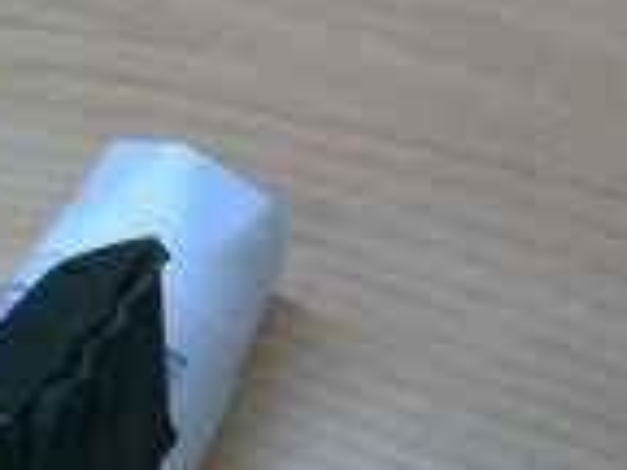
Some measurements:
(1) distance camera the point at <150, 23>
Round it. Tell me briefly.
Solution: The distance between the lens and the point at <150, 23> is 9 in.
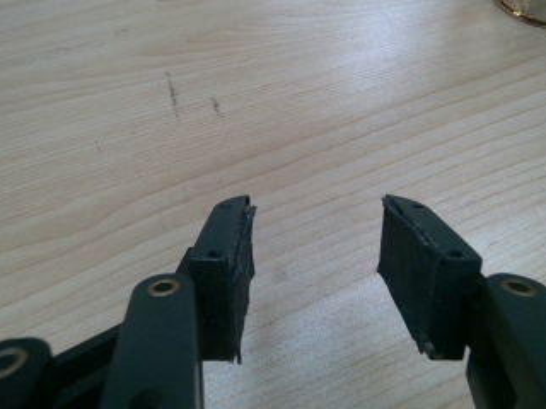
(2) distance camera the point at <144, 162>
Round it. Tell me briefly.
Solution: The distance between the lens and the point at <144, 162> is 7 in.
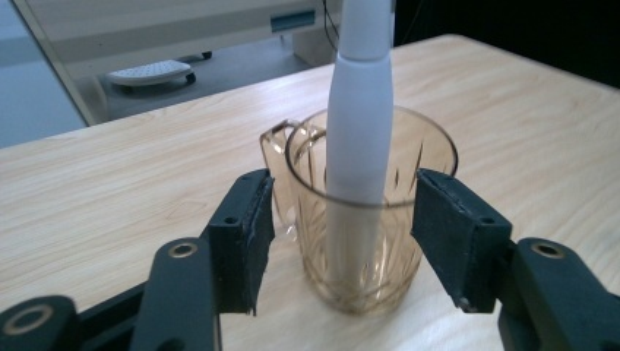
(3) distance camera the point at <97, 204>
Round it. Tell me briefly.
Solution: The distance between the lens and the point at <97, 204> is 10 in.
